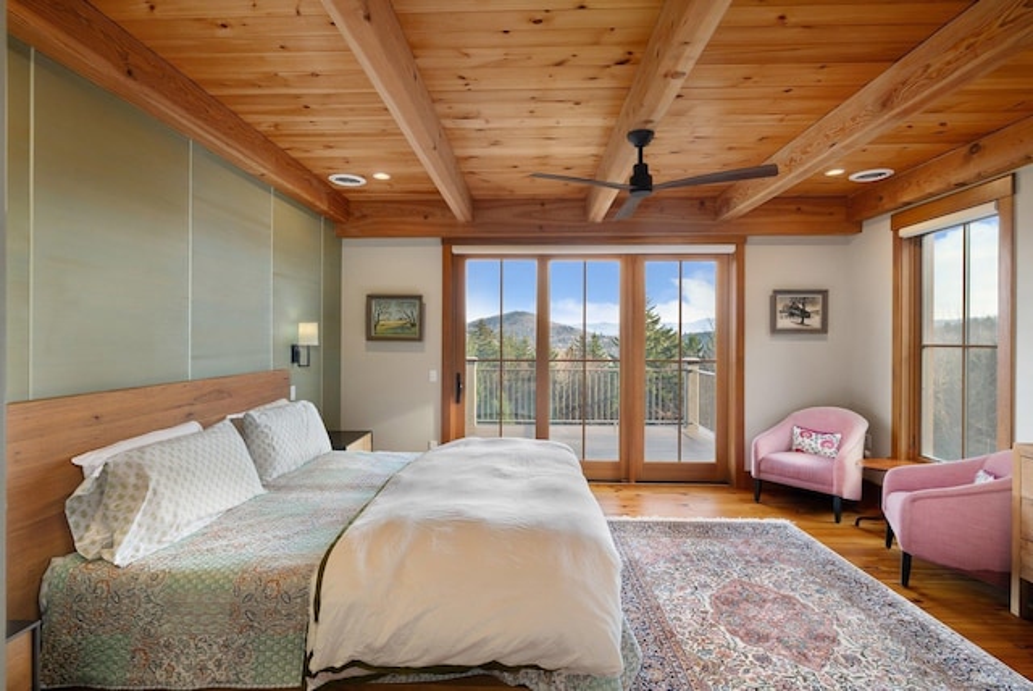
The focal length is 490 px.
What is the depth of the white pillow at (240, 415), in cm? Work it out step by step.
Endpoints: (224, 420), (289, 400)
Actual size ≈ 39.8 cm
Size in pixels = √((289 - 224)² + (420 - 400)²) = 68 px
Depth = focal length × actual size / size in pixels = 490 × 39.8 / 68 = 286.8 cm
